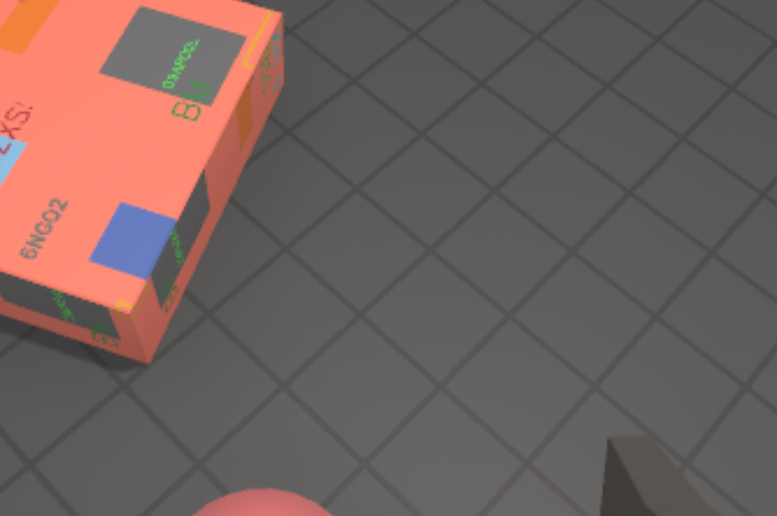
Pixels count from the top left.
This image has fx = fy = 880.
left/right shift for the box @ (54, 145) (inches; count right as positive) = -3
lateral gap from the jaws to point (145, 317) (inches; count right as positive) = -2
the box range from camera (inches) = 11
